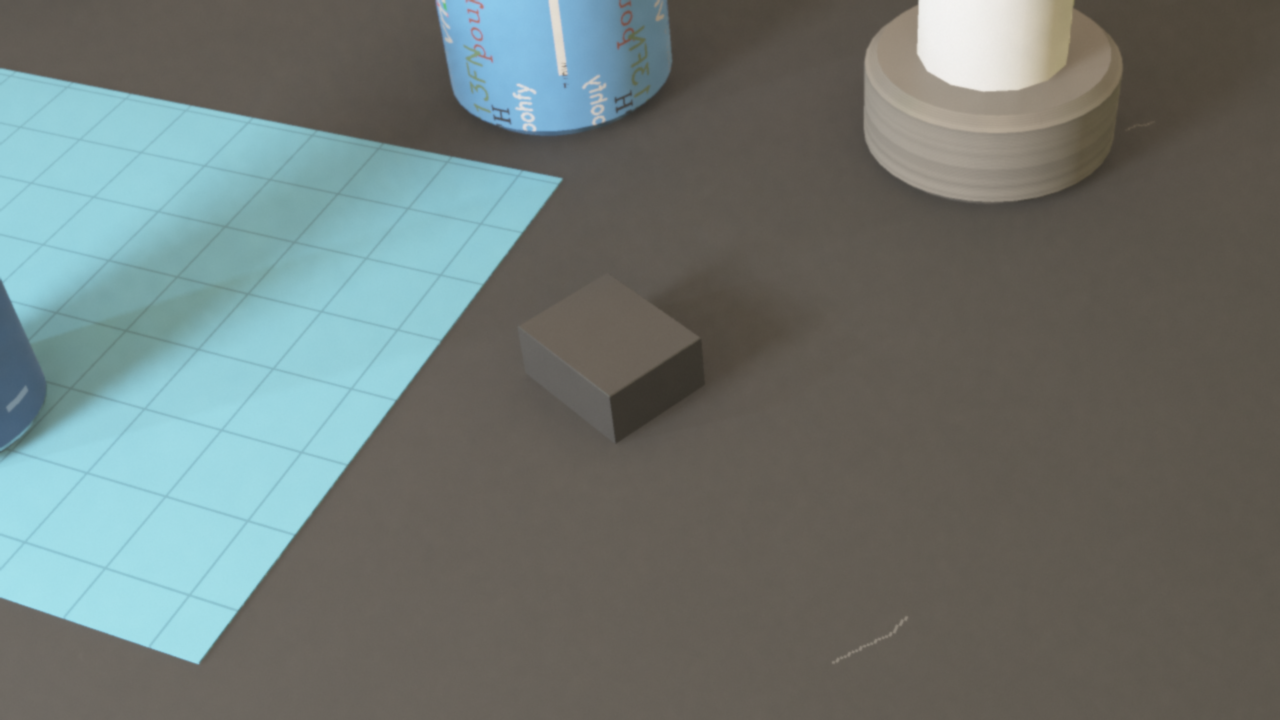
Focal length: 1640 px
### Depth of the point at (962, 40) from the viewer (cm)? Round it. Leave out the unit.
52

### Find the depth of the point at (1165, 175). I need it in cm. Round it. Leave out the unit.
54

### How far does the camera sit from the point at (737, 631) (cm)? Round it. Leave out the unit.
42

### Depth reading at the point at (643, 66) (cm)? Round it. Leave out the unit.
58

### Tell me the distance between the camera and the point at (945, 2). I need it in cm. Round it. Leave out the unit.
52

